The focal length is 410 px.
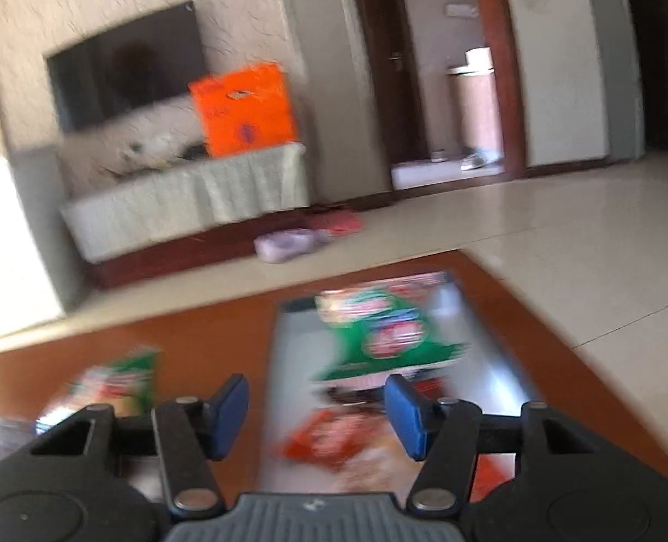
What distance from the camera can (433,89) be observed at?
3381 millimetres

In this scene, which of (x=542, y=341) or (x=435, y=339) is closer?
(x=435, y=339)

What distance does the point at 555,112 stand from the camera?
2340 millimetres

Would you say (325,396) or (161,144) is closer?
(325,396)

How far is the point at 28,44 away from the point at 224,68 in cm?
134.6

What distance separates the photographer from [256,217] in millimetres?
1937

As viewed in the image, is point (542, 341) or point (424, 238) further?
point (424, 238)

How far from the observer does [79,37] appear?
1.723 m

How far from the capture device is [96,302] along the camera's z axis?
1.831 m

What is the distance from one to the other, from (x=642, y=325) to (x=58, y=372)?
139.8 cm

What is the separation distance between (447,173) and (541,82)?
1.029 metres

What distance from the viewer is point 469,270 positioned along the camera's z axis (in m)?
0.486

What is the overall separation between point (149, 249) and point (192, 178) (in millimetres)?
446

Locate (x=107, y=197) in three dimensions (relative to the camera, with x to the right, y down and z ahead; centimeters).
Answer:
(-112.0, -37.4, 175.3)

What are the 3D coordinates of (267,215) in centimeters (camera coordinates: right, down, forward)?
(-32.3, -27.5, 194.5)

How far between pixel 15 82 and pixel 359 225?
235.5cm

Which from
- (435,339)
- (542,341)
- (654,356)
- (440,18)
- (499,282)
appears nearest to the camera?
(435,339)

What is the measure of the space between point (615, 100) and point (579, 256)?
2007 millimetres

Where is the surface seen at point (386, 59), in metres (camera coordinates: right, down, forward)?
(0.482, -1.911, 3.269)

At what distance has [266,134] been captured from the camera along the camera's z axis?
69.91 inches

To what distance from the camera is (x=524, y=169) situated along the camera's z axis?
2482 millimetres

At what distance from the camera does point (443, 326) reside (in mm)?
372

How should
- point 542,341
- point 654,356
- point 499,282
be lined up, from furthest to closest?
point 654,356
point 499,282
point 542,341
